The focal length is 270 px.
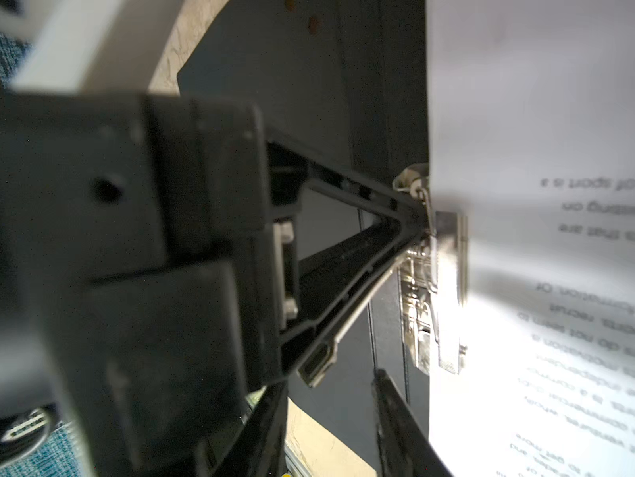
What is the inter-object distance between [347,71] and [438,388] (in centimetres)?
15.6

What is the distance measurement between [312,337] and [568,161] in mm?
90

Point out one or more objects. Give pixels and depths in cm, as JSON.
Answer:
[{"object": "clip", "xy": [421, 289], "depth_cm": 12.7}]

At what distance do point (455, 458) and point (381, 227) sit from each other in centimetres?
12.9

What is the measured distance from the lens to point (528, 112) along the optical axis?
77mm

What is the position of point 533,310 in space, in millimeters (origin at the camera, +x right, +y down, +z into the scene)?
(79, 24, 94)

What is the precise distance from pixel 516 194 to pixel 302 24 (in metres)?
0.128

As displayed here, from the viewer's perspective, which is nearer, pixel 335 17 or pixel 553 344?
pixel 553 344

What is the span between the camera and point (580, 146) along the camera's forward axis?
0.233ft

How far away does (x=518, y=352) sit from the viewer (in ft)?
0.335

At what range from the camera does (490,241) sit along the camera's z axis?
0.098 meters

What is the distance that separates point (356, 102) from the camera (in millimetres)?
129

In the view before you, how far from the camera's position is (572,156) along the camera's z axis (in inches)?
2.87

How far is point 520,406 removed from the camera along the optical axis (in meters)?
0.107

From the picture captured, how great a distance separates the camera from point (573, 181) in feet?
0.244

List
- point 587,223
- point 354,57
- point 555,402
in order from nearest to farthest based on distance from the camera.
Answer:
point 587,223
point 555,402
point 354,57

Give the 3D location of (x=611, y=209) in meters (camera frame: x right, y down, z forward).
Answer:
(0.082, -0.008, 0.070)
